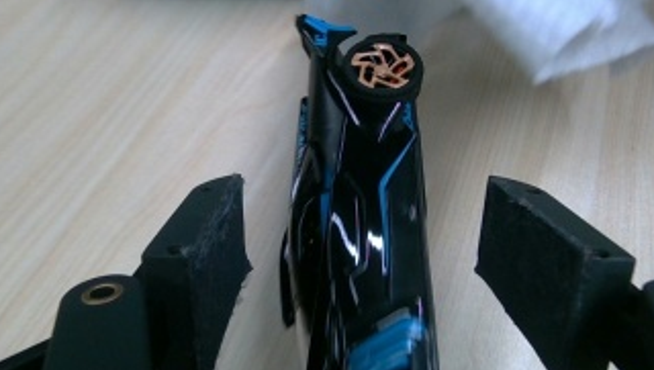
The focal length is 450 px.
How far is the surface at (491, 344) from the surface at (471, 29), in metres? Looks like 0.144 metres.
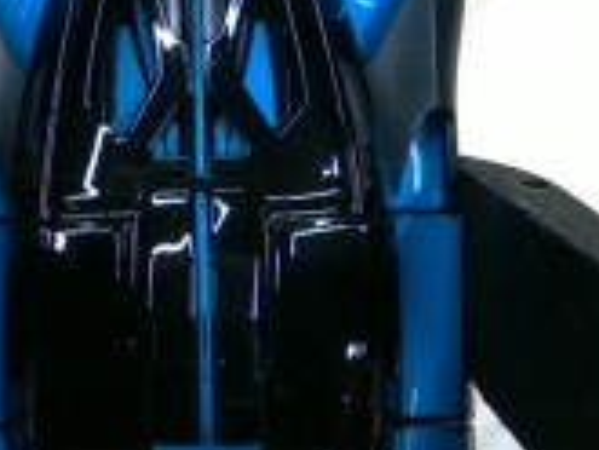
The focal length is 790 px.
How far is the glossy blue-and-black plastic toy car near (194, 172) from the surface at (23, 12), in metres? Looks like 0.023 metres.
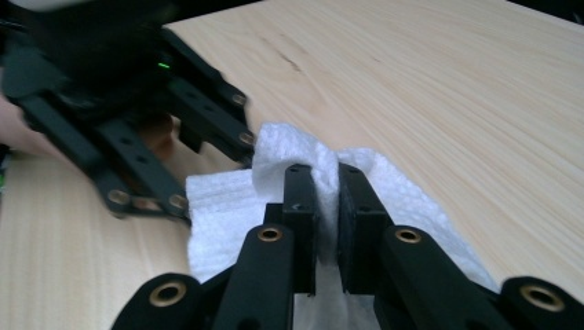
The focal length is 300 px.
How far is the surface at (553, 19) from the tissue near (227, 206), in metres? Looks like 0.480 metres.
